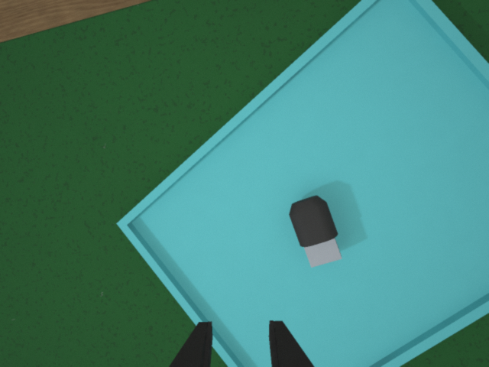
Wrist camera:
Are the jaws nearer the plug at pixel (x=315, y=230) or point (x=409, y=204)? the plug at pixel (x=315, y=230)
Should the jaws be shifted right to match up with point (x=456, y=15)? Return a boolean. true
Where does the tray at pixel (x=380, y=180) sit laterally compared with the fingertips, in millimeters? right by 93 millimetres
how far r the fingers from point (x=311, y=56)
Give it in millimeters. roughly 175 millimetres
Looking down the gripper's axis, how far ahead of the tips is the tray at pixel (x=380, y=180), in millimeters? roughly 122 millimetres
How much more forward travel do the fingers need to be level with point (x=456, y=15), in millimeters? roughly 147 millimetres
